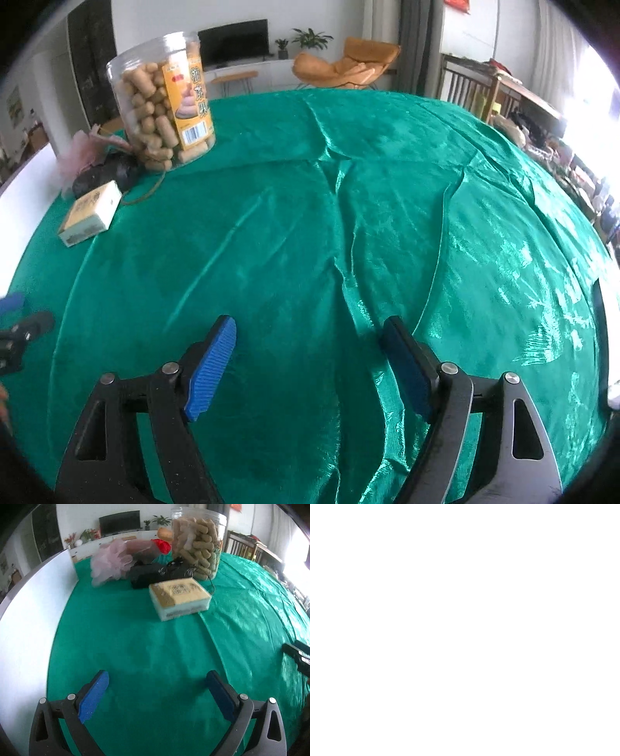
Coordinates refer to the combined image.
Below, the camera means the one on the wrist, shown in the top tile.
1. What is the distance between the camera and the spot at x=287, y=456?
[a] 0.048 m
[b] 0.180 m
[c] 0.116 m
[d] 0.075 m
d
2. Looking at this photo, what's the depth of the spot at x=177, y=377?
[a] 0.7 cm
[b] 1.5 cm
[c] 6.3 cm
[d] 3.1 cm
c
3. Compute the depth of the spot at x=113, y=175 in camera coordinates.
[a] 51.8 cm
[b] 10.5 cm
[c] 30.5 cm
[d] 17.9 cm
d
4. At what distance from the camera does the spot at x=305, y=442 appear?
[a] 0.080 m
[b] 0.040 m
a
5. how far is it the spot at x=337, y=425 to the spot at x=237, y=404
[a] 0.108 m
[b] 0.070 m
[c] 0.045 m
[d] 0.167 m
c
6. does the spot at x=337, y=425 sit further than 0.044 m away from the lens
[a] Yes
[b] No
a
